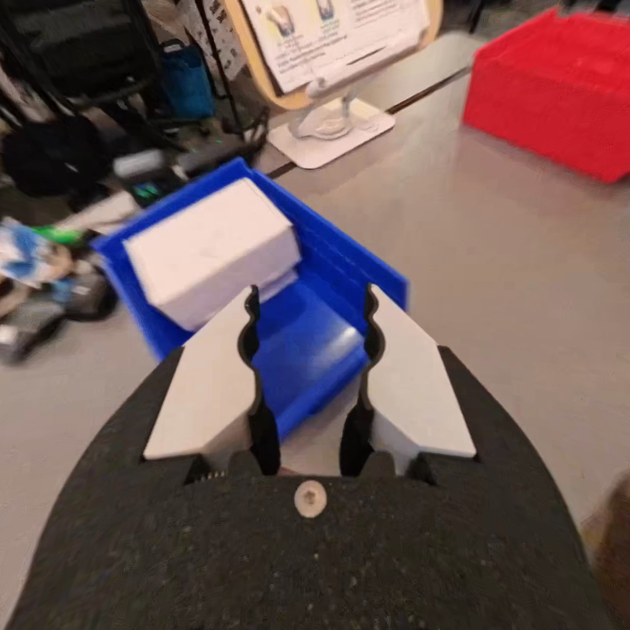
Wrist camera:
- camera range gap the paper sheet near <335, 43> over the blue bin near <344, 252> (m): 0.08
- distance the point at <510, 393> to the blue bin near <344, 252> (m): 0.23
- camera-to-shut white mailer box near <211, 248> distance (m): 0.27
